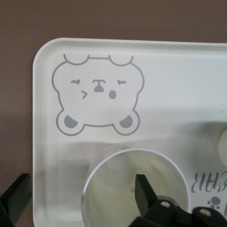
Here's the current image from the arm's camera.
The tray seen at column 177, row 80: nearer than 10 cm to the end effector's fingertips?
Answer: No.
